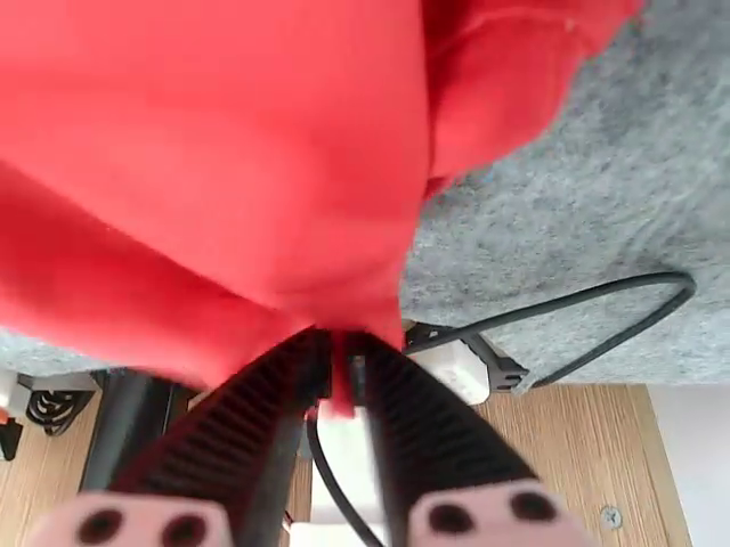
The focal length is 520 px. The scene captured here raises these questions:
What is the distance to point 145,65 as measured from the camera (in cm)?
9.6

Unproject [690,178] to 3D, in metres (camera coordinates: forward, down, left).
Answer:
(0.137, -0.024, -0.088)

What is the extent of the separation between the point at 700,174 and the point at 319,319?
107 millimetres

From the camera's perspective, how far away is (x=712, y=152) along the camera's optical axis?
0.421 feet

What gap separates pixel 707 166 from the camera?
133 millimetres

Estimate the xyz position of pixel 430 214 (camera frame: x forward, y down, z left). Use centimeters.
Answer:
(14.5, -1.5, -2.0)

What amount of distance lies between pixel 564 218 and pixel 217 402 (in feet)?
0.353

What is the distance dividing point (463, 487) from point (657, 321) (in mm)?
179

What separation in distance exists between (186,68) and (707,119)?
0.373 ft

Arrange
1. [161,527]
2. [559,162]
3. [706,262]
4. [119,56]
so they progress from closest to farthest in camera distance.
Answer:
1. [161,527]
2. [119,56]
3. [559,162]
4. [706,262]

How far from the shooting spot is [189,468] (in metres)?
0.086

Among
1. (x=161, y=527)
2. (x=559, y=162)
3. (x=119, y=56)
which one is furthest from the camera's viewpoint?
(x=559, y=162)

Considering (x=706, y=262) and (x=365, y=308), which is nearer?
(x=365, y=308)

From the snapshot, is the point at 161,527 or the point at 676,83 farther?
the point at 676,83

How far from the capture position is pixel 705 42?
9.9 cm

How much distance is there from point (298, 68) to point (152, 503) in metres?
0.075

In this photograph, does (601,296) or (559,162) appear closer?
(559,162)

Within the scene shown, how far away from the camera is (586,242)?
16.3cm

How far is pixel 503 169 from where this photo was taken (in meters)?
0.129

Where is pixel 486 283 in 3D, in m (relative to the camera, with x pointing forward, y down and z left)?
(0.185, 0.006, -0.045)

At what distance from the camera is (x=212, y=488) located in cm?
8.3

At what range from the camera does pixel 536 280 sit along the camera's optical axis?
18.5cm

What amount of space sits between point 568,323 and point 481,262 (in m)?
0.075
